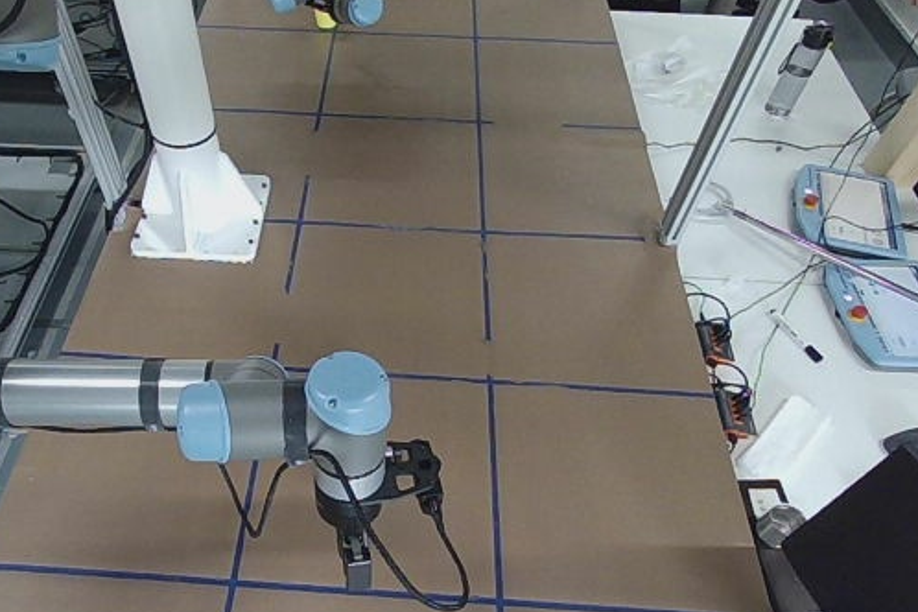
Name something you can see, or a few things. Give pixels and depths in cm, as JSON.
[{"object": "clear water bottle", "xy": [802, 58], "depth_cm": 180.8}, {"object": "black monitor", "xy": [876, 557], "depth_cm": 82.6}, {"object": "aluminium frame post", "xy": [776, 21], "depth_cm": 104.5}, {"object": "long metal grabber stick", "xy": [719, 200], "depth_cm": 168.9}]
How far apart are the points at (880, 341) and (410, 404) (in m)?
0.99
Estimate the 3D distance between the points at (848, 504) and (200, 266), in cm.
116.4
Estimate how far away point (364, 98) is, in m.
1.77
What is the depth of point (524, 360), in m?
1.26
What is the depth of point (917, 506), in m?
0.76
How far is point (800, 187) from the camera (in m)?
1.67
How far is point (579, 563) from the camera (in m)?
1.04
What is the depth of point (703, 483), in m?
1.12
